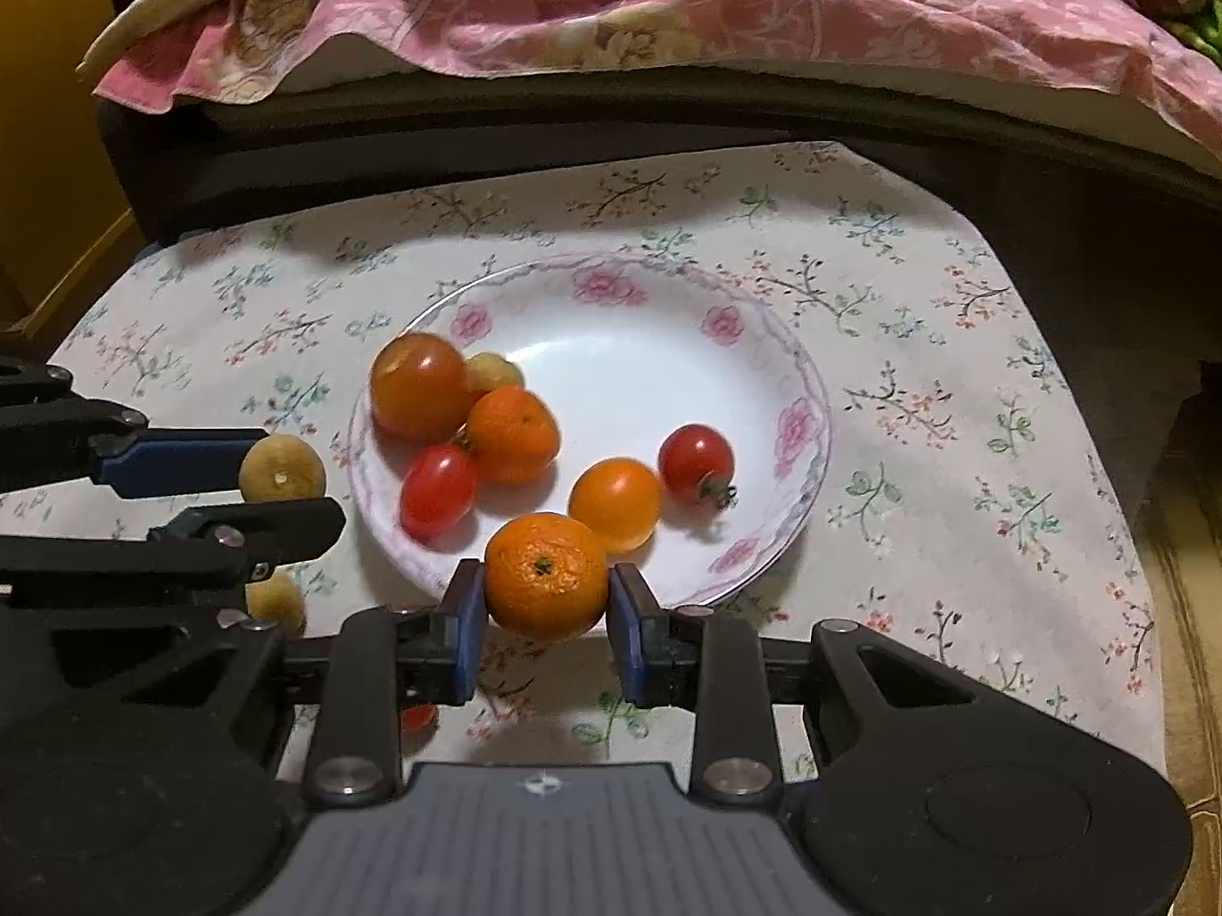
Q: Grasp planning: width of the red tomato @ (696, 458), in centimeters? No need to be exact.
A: 3 cm
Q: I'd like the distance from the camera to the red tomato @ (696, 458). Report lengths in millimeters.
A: 232 mm
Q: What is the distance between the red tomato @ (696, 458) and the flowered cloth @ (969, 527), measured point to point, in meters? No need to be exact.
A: 0.12 m
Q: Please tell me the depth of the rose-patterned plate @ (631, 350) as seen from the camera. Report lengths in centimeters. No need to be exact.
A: 30 cm
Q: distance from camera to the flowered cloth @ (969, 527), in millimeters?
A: 225 mm
